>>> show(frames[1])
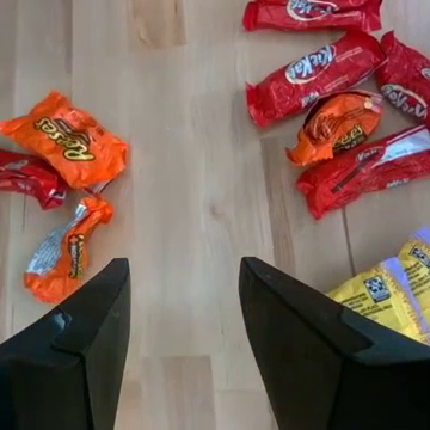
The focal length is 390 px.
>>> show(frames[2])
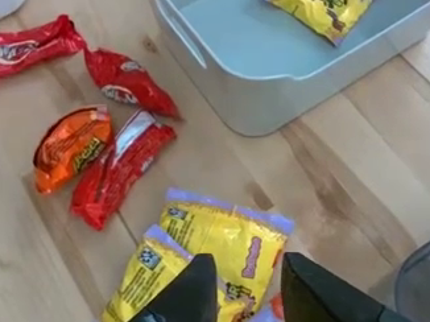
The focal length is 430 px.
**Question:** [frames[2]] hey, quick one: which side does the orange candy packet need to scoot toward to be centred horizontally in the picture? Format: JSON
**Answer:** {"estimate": "right"}

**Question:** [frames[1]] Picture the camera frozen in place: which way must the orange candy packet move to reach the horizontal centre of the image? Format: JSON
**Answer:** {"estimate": "left"}

